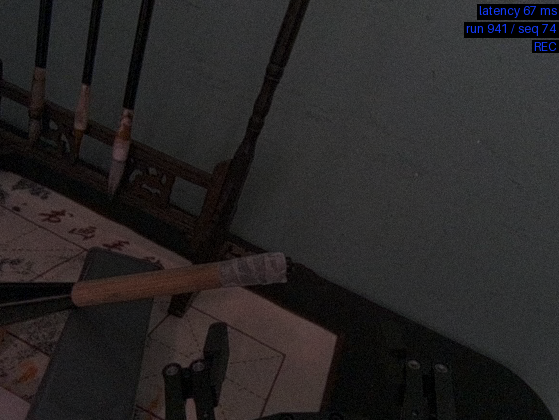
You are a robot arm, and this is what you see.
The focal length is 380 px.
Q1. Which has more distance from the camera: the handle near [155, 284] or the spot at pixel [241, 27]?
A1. spot at pixel [241, 27]

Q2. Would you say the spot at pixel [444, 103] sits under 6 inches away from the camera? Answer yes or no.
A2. No

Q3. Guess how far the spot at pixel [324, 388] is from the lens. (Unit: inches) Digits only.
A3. 11.7

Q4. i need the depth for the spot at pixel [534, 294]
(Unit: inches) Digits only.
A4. 15.2

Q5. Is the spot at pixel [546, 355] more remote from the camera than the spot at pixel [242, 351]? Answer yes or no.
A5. Yes

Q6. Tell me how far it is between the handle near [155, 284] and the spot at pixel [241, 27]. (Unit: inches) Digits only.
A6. 11.5

